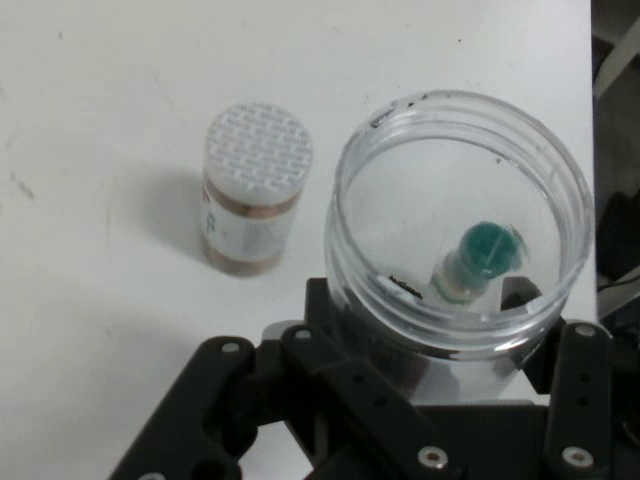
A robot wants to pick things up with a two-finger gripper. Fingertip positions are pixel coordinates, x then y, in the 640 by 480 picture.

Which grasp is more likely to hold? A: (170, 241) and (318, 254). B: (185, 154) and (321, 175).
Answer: B

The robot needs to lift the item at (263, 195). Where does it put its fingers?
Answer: [[186, 160], [320, 188]]

